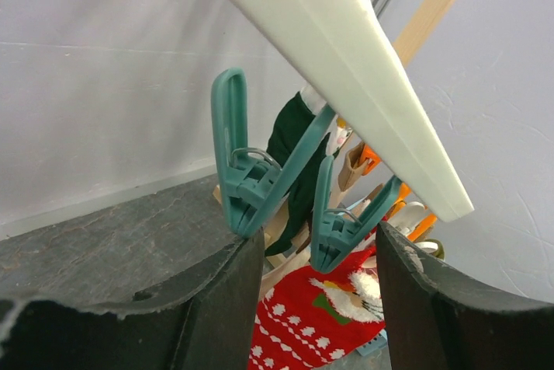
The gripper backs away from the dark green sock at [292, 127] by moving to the right.
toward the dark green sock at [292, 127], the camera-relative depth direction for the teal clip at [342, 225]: farther
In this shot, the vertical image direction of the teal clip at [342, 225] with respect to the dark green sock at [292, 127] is down.
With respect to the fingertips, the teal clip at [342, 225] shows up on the right side of the frame.
